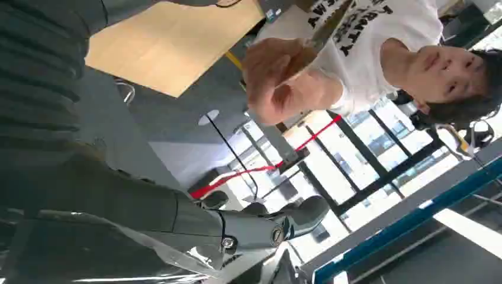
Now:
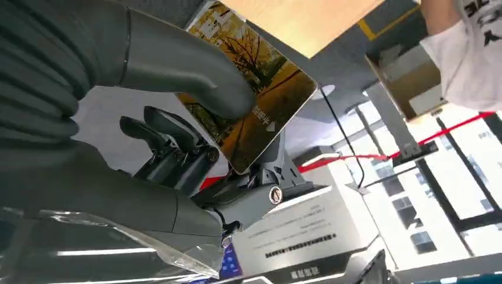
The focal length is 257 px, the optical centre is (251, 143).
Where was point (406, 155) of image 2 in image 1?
[288, 162]
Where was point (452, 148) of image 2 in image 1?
[322, 149]
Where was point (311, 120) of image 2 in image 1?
[203, 144]
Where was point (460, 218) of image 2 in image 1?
[338, 204]
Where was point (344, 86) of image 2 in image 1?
[227, 110]
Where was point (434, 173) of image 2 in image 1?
[313, 172]
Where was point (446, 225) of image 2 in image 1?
[330, 213]
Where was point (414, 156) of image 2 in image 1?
[294, 162]
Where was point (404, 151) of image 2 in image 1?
[286, 159]
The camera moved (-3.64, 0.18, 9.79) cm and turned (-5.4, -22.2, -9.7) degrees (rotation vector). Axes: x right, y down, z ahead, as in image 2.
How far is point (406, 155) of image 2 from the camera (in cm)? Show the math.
Match in image 1: (288, 162)
Lens distortion: small
With the camera's turn undone = (288, 162) rotated by (5.4, 22.2, 9.7) degrees = (398, 155)
Parallax in x = 398 − 406 = -8 px, too small to triangulate
Estimated depth ≈ 277.6 cm
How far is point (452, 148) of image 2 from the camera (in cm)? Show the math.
Match in image 1: (322, 149)
Lens distortion: small
With the camera's turn undone = (322, 149) rotated by (5.4, 22.2, 9.7) degrees = (448, 147)
Parallax in x = 448 − 452 = -4 px, too small to triangulate
Estimated depth ≈ 367.6 cm
